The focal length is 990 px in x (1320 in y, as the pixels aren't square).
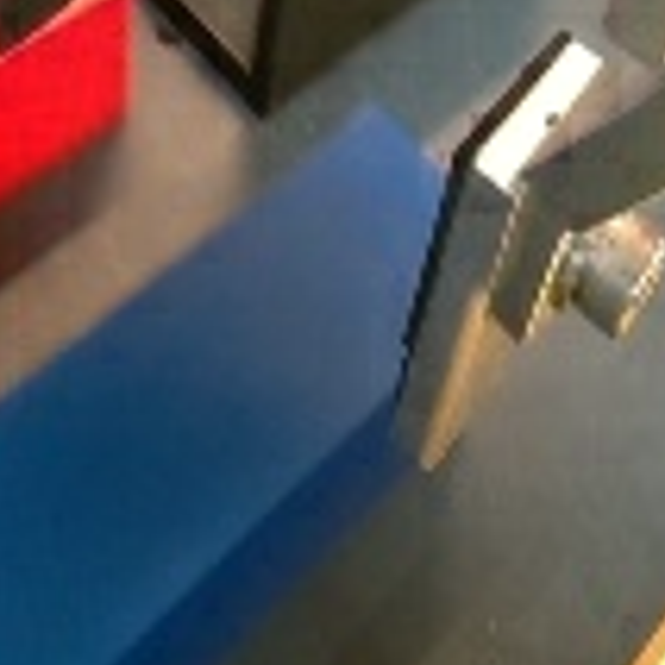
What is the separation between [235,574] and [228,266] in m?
0.040

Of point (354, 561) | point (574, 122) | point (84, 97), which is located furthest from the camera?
point (84, 97)

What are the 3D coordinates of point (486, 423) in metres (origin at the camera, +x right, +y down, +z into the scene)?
(0.031, 0.014, 0.210)

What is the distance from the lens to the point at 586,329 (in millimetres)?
229

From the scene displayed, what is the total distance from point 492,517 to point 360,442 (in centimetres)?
4.5

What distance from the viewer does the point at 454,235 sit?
0.120 metres

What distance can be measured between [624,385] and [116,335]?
0.385ft

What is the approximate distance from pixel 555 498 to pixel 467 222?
0.323 ft

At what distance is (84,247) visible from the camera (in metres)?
0.210

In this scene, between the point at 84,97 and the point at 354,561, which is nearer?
the point at 354,561

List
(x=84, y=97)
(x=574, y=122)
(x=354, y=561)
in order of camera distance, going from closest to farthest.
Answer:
(x=574, y=122) → (x=354, y=561) → (x=84, y=97)

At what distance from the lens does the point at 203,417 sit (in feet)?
0.499

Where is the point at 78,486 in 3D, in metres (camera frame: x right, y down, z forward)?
(-0.037, 0.017, 0.142)

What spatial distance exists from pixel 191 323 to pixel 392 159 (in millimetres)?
49

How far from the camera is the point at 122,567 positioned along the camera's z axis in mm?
137

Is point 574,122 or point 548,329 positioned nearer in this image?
point 574,122

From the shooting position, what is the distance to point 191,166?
8.96 inches

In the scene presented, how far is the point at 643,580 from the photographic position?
201 millimetres

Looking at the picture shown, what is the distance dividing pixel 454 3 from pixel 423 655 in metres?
0.145

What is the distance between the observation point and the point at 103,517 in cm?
14.0

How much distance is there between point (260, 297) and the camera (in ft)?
0.543

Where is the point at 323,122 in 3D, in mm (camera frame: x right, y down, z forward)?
(-3, -38, 244)
